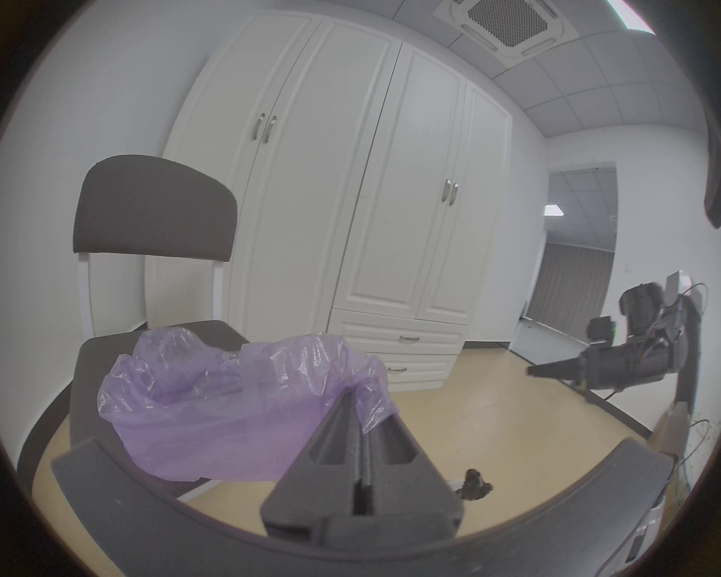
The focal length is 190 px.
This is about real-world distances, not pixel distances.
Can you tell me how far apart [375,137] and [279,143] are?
36.3 centimetres

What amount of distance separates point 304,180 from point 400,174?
0.378 metres

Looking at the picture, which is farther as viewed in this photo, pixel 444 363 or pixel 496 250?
pixel 496 250

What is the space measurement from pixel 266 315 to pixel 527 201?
104.75 inches

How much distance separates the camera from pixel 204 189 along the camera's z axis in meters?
0.345

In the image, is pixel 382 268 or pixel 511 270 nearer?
pixel 382 268

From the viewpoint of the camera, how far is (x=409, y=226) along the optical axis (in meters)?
0.771

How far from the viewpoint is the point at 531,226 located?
174.2 cm

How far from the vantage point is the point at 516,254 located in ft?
5.751

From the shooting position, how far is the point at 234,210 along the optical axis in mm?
430

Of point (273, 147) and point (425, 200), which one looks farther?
point (425, 200)

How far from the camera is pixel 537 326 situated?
4.055 m

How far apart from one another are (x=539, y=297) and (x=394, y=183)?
5.769m

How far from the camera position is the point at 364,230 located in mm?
725

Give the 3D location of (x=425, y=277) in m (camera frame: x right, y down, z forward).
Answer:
(0.297, -0.057, 0.854)

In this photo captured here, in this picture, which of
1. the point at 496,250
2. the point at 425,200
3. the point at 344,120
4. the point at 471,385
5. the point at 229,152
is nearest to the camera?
the point at 229,152

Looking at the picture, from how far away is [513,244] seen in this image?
1.702m

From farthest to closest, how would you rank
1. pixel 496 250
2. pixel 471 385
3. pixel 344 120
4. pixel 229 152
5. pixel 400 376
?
pixel 496 250
pixel 471 385
pixel 400 376
pixel 344 120
pixel 229 152

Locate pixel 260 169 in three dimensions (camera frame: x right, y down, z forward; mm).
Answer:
(-348, -419, 567)

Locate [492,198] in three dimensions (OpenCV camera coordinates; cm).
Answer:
(70.5, -48.6, 85.1)

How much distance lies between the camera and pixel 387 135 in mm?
644

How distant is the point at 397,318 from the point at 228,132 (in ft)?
3.328

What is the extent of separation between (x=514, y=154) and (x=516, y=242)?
954 mm
